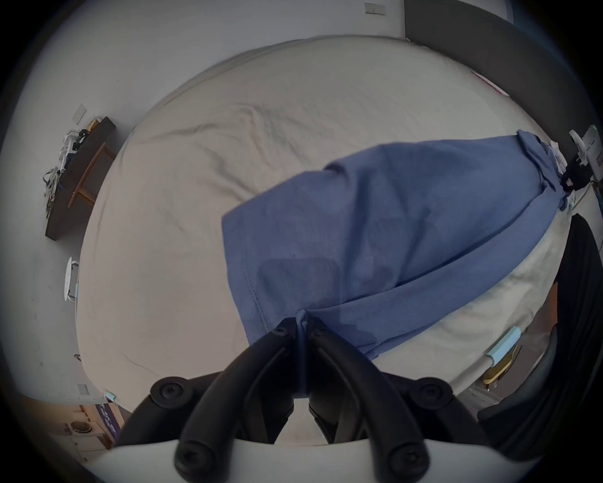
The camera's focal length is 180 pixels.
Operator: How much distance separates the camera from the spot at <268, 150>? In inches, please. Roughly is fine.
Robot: 8 inches
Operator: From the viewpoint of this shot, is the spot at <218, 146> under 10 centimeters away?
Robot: no
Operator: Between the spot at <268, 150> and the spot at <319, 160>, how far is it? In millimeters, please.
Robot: 69 millimeters
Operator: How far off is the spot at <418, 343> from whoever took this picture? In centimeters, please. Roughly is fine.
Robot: 12 centimeters
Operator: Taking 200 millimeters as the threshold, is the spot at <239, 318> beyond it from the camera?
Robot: no
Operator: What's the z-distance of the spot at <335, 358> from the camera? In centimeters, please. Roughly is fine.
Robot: 7 centimeters
